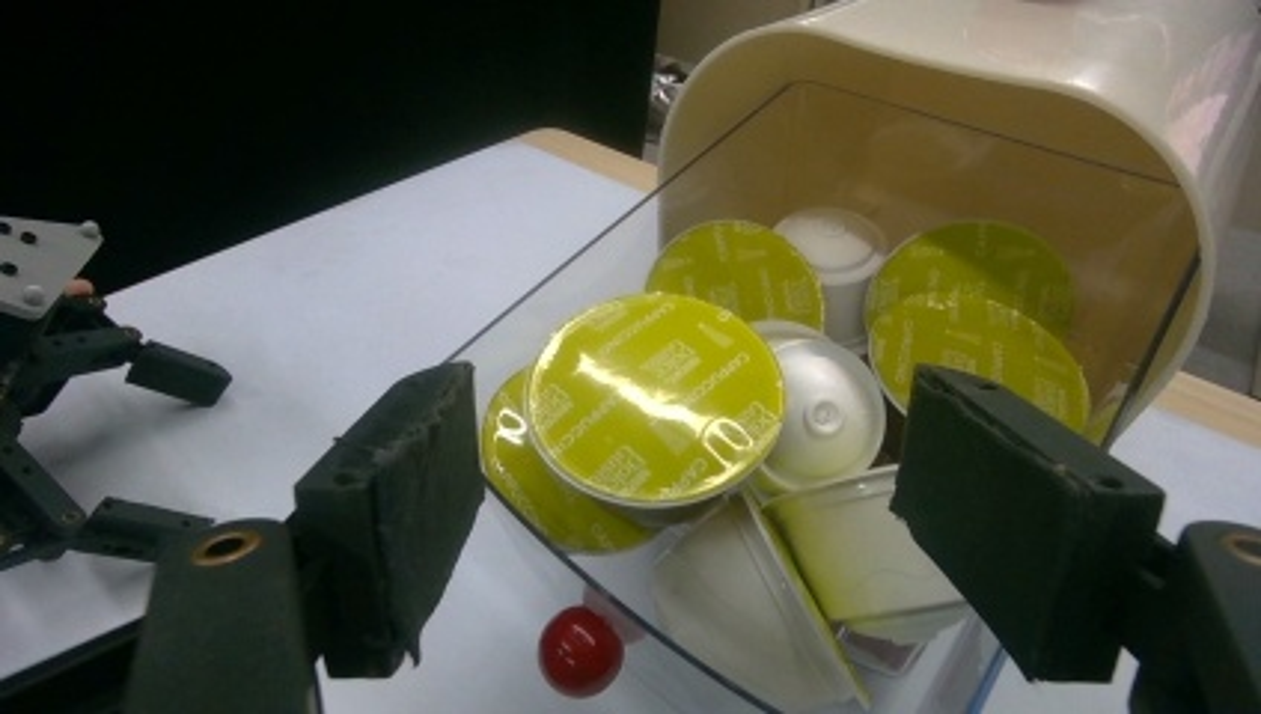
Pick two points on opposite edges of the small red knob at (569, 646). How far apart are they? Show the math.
Physical span: about 1.6 cm
Opposite edges: (544, 629), (613, 675)
Span in pixels = sqrt((613 - 544)^2 + (675 - 629)^2) = 83 px
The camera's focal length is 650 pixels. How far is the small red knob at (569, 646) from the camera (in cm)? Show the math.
Distance = focal length * physical span / span in pixels = 650 * 1.6 / 83 = 12.5 cm
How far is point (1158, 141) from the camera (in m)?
0.106
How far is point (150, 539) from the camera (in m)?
0.246
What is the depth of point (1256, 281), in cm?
168.7
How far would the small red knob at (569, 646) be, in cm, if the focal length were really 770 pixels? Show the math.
Distance = focal length * physical span / span in pixels = 770 * 1.6 / 83 = 14.8 cm
